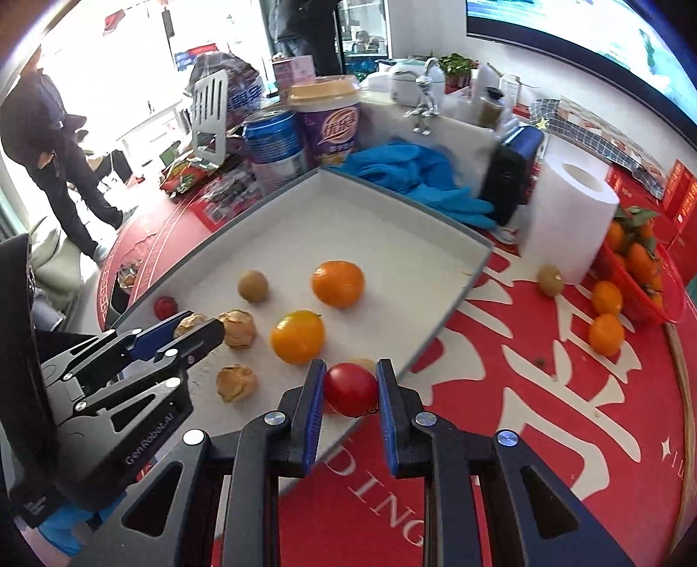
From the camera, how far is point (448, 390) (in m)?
0.163

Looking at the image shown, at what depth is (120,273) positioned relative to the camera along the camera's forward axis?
1.097ft

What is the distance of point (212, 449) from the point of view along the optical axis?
64 millimetres

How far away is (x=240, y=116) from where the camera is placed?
1.143ft

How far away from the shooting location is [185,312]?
0.544 ft

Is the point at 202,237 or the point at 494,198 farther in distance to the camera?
the point at 202,237

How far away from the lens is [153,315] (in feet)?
0.692

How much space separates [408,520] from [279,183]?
32.1 cm

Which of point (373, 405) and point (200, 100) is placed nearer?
point (373, 405)

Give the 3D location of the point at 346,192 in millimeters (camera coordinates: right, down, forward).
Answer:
(-5, -114, 277)

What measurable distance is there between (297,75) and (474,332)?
1.095 feet

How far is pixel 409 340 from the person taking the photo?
0.186 meters

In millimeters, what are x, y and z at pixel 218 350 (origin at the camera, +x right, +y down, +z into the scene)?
(-105, 42, 192)

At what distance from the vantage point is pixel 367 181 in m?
0.250

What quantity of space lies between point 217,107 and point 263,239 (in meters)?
0.193

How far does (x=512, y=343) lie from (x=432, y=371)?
2.73 inches

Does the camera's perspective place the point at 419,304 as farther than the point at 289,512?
Yes
